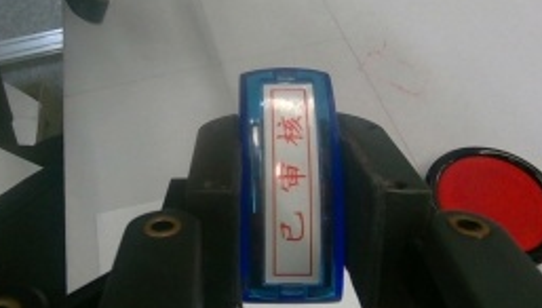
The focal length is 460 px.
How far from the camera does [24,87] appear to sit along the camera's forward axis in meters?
1.18

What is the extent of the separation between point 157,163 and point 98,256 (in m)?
0.06

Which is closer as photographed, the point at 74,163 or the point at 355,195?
the point at 355,195

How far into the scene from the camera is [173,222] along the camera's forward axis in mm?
72

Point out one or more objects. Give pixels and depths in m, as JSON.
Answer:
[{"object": "stamp", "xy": [289, 182], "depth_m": 0.087}]

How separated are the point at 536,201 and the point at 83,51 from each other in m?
0.30

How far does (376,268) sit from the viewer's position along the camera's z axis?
7.8cm

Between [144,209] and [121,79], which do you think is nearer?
[144,209]

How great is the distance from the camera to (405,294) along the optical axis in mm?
80

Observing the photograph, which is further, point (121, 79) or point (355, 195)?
point (121, 79)

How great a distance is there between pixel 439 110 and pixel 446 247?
0.793ft

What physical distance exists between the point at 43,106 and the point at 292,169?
3.964ft

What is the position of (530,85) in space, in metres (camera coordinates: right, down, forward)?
(0.168, -0.045, 0.304)

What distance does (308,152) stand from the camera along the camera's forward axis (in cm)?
8.9

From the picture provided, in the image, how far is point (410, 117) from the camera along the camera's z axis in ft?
0.95

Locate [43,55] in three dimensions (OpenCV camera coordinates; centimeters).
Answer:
(-64.6, -27.8, 124.9)

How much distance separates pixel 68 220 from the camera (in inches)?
9.86

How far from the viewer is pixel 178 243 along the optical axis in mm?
67
